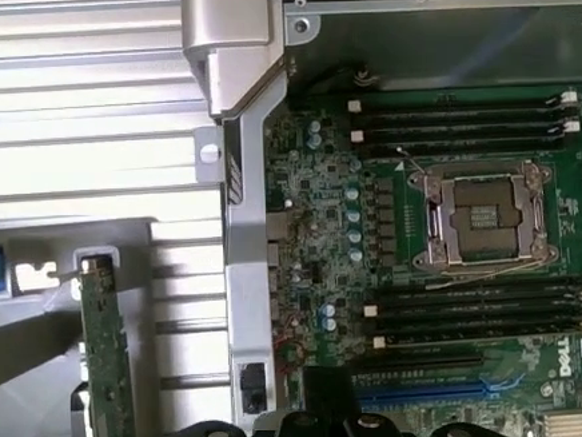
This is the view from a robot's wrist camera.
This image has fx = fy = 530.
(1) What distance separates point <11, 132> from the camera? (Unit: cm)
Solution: Around 37.9 centimetres.
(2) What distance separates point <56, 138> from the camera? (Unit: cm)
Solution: Around 38.0 centimetres.
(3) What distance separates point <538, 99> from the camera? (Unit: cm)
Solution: Around 36.4 centimetres.
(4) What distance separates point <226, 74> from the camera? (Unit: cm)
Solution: Around 21.5 centimetres.
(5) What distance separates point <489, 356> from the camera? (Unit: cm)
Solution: Around 35.9 centimetres.
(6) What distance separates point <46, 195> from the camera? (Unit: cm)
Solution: Around 37.7 centimetres.
